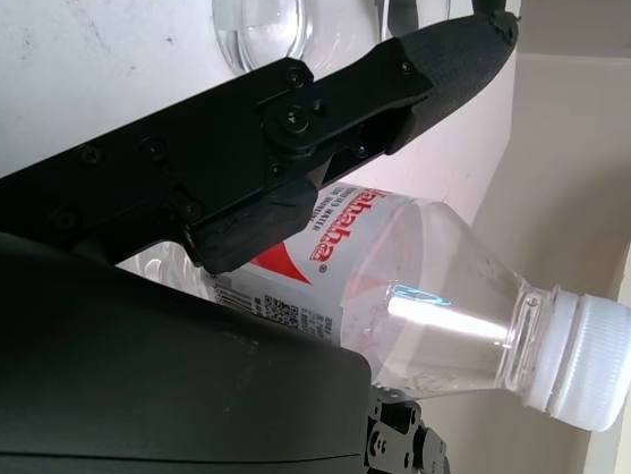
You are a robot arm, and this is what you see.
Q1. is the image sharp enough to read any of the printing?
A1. yes, the larger red letters are readable, though the small print is soft.

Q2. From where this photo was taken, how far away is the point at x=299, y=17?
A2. The distance from the camera to the point at x=299, y=17 is 22.5 cm.

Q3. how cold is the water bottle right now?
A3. i can't tell its temperature from a photo.

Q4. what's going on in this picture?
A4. a black robotic gripper is around a clear plastic bottle with a white cap and a red and white label, with a pale surface and some clear glass-like items behind it.

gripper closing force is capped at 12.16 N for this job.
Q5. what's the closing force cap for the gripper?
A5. it's capped at 12.16 N.

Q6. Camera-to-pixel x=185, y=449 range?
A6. The scene depth at pixel x=185, y=449 is 6.1 cm.

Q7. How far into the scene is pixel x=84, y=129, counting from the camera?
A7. From the lens, pixel x=84, y=129 is about 15.7 cm away.

